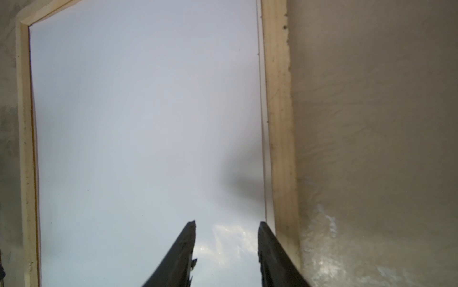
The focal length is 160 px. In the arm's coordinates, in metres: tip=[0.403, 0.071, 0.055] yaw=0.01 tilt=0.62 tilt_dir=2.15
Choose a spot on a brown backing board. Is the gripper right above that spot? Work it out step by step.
Brown backing board: pixel (279, 102)
Where the gripper would land: (241, 210)
Gap right in the picture: about 0.032 m
Gap up in the picture: about 0.074 m
Picture right, in the arm's axes = (cos(yaw), sin(yaw)) = (cos(0.01), sin(0.01)) = (1.000, 0.010)
Picture up, in the arm's axes = (-sin(yaw), cos(yaw)) = (-0.010, 1.000)
Move = gap right * picture right + gap up * picture up = 0.032 * (1.000, 0.010) + 0.074 * (-0.010, 1.000) = (0.031, 0.074) m
Goal = tip + move = (0.403, 0.071) + (0.031, 0.074) = (0.434, 0.145) m
Length of the move = sqrt(0.031^2 + 0.074^2) = 0.080 m
Lined up (within 0.02 m)? 0.080 >= 0.02, so no
